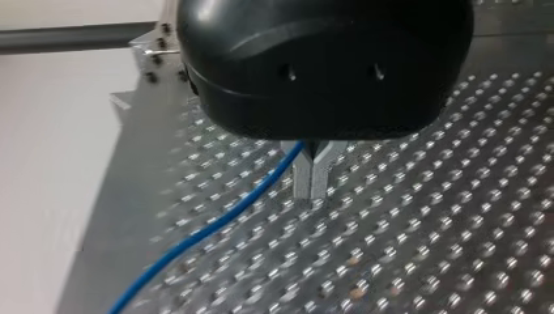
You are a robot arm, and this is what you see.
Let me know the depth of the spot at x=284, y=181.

Approximately 11.1 in

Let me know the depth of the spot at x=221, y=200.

Approximately 10.8 in

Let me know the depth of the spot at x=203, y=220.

Approximately 10.4 in

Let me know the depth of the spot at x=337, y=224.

Approximately 10.1 in

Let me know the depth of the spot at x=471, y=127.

Approximately 12.4 in

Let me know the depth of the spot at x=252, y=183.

Approximately 11.1 in

